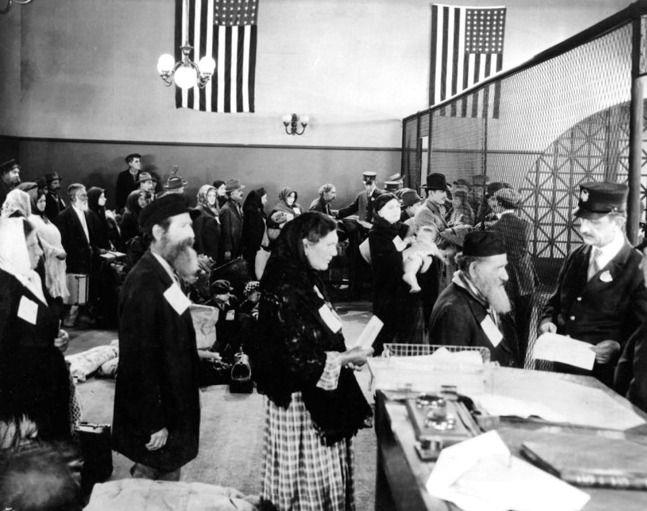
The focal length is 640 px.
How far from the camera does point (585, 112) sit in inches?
408

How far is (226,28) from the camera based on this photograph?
36.6 feet

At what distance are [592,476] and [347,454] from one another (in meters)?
1.46

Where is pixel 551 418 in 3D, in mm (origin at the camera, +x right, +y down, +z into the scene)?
(735, 528, 2058)

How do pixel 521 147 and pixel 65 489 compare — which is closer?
pixel 65 489

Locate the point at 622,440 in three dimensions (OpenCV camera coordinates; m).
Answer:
(0.85, 0.52, 1.81)

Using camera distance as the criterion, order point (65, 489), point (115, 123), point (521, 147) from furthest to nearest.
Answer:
point (115, 123), point (521, 147), point (65, 489)

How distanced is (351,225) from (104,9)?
674 cm

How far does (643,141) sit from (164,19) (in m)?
9.40

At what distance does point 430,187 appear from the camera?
659 cm

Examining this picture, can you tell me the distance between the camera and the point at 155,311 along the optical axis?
9.26 feet

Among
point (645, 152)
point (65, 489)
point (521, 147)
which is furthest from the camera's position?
point (645, 152)

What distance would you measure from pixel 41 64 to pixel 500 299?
1192 cm

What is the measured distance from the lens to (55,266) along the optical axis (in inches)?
278

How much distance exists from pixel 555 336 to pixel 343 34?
10.5 m

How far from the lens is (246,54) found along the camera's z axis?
11260 millimetres

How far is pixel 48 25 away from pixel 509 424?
42.5 ft

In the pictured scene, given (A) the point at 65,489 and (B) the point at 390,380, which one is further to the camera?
(A) the point at 65,489

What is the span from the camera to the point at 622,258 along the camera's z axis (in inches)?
137

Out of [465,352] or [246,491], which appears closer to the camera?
[465,352]

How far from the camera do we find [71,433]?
3.10 meters

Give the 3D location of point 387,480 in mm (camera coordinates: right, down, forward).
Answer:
(240, 841, 2386)

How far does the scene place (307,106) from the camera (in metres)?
12.8
